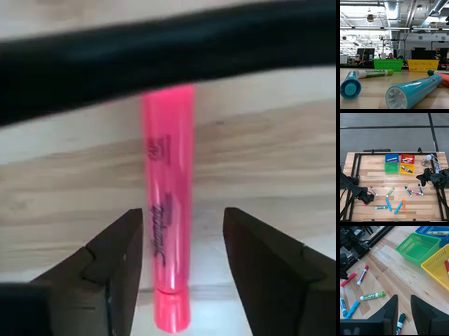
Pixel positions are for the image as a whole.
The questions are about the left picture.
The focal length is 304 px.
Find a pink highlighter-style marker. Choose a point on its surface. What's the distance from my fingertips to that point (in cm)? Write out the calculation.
Where the fingertips would meet: at (186, 223), depth ≈ 11.0 cm
Pink highlighter-style marker: at (166, 224), depth ≈ 11.7 cm
Forward = object depth − fingertip depth = 11.7 − 11.0 = 0.7 cm
Right of the fingertips ≈ -0.7 cm
Down from the fingertips ≈ 0.2 cm
Straight-line distance = √(forward² + right² + down²) = √(0.7² + (-0.7)² + 0.2²) = 1.0 cm
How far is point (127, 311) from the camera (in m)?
0.079
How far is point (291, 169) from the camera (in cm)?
12.3
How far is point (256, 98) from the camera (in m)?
0.111
